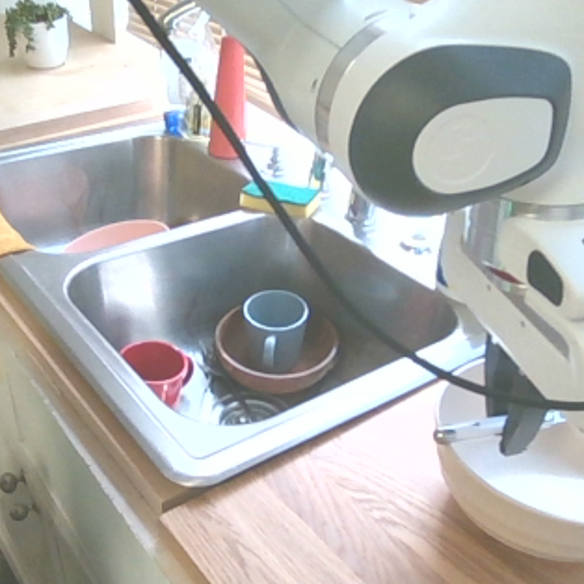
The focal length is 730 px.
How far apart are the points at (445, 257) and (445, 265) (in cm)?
0.6
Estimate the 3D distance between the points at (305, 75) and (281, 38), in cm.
3.7
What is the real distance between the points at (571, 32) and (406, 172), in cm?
9.8
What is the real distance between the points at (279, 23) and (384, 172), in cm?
12.8
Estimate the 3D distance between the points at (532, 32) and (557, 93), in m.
0.030
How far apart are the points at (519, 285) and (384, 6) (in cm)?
18.1
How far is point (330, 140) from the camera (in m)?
0.376
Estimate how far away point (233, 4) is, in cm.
40.0
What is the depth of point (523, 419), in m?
0.511
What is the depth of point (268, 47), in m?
0.424
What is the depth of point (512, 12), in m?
0.333
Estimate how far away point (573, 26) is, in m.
0.337
